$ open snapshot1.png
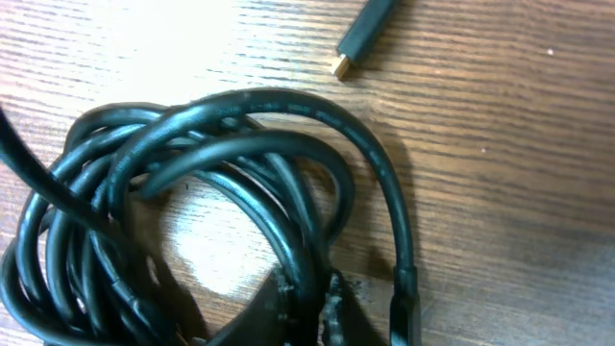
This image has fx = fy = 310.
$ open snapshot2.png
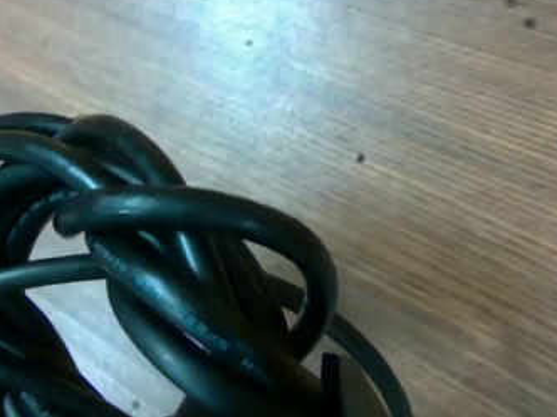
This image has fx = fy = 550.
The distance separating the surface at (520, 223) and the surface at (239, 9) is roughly 5.2 in.
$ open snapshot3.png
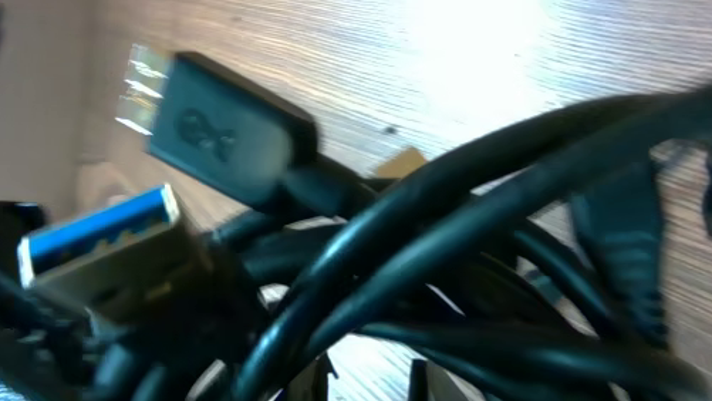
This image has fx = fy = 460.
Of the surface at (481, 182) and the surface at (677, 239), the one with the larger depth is the surface at (677, 239).
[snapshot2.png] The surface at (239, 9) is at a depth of 8.4 in.
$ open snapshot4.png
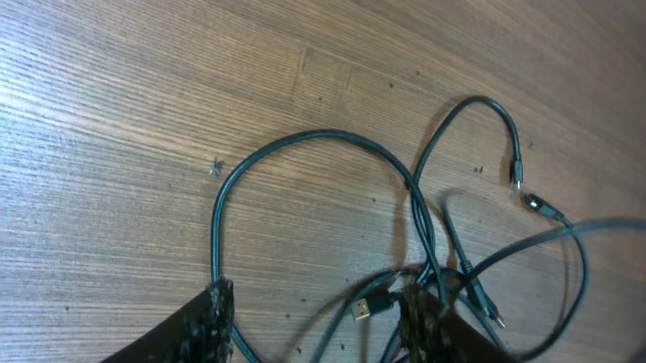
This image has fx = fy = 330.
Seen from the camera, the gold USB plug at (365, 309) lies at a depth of 9.5 in.
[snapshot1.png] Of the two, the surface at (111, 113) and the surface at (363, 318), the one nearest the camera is the surface at (363, 318).
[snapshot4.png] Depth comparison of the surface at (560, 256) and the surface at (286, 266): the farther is the surface at (560, 256).
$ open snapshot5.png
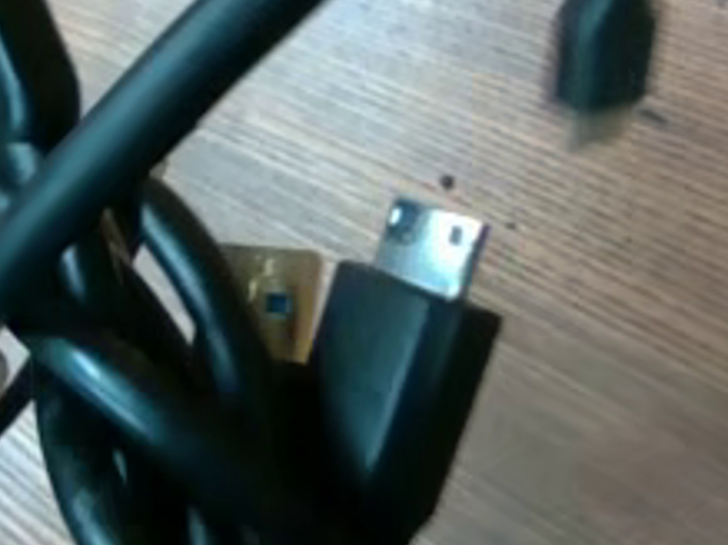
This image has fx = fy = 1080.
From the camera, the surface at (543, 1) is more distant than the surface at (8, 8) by 7.7 in.
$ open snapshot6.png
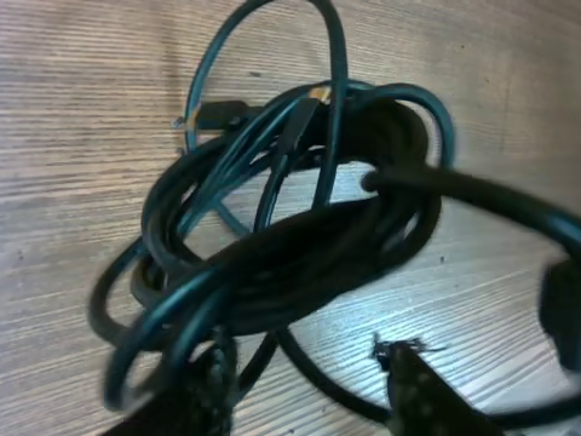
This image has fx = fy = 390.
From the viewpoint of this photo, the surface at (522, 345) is 17.0 in away.
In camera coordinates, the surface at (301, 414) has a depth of 11.2 in.
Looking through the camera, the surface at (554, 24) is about 14.7 in away.
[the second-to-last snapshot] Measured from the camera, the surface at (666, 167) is 11.4 in away.
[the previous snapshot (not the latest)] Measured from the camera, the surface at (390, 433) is 3.9 in away.
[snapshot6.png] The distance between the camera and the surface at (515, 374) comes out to 17.1 in.
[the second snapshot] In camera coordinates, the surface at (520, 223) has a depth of 6.8 in.
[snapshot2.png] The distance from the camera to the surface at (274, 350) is 3.4 in.
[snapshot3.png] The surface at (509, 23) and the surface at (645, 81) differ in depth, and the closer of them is the surface at (645, 81).
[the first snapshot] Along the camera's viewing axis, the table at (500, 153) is 3.8 in out.
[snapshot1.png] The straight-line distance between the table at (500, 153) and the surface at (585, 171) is 1.0 in.
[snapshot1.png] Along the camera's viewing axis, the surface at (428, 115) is 3.9 in out.
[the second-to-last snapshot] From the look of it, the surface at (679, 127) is 11.3 in from the camera.
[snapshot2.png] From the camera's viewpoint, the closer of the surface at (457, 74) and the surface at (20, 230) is the surface at (20, 230).
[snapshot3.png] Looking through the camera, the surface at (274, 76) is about 15.1 in away.
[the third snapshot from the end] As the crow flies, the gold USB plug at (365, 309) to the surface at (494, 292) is 5.7 in.
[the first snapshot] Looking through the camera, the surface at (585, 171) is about 3.7 in away.
